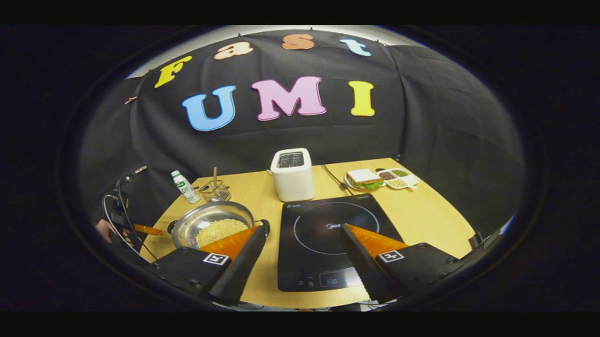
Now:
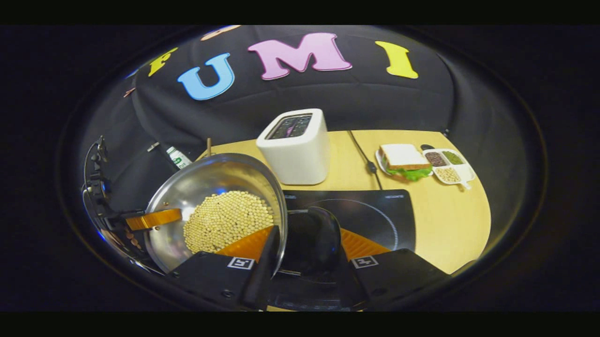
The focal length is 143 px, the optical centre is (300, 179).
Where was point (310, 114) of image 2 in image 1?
[300, 152]
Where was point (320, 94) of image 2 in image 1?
[300, 136]
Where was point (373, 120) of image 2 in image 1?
[339, 155]
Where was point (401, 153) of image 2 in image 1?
[362, 174]
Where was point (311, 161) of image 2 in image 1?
[308, 182]
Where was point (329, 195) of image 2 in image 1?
[321, 201]
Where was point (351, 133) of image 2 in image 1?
[325, 166]
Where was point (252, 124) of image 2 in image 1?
[242, 160]
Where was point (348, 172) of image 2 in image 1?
[328, 191]
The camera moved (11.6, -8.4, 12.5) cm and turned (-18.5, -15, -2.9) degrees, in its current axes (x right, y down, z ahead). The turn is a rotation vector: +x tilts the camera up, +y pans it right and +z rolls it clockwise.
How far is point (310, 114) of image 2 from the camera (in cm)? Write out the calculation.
In image 1: (300, 152)
Lens distortion: too large to triangulate
Depth by eye ≈ 31.7 cm
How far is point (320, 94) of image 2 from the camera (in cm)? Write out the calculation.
In image 1: (300, 136)
Lens distortion: too large to triangulate
Depth by eye ≈ 50.4 cm
